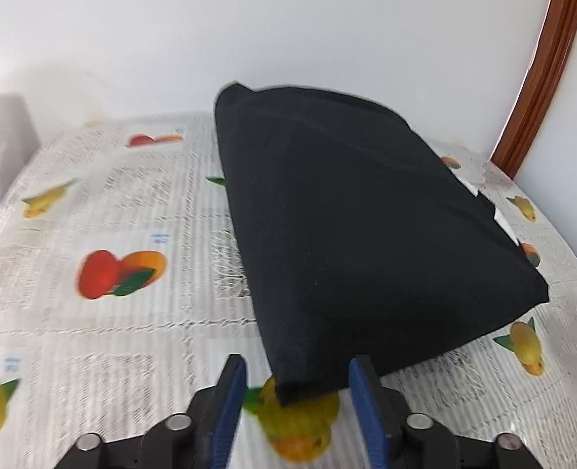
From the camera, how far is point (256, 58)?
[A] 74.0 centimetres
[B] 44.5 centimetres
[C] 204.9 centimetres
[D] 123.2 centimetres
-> [B] 44.5 centimetres
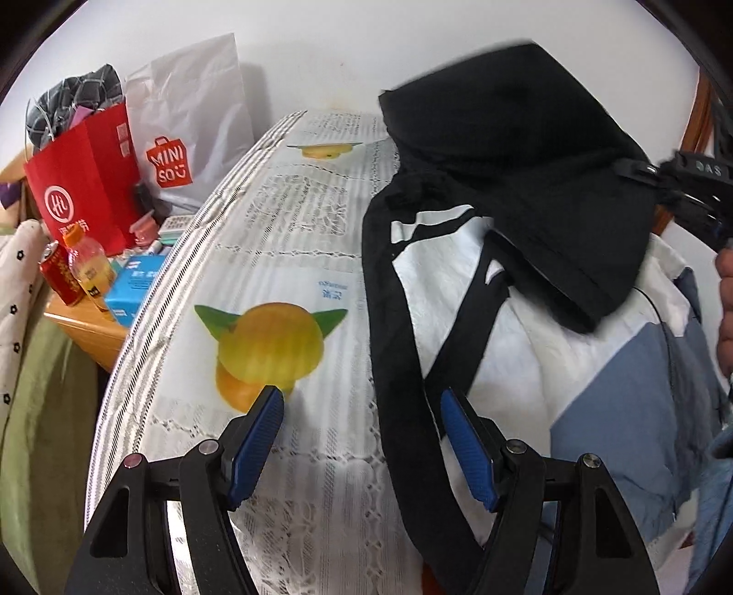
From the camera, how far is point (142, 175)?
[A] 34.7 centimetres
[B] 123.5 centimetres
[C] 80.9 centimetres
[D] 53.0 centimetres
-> [A] 34.7 centimetres
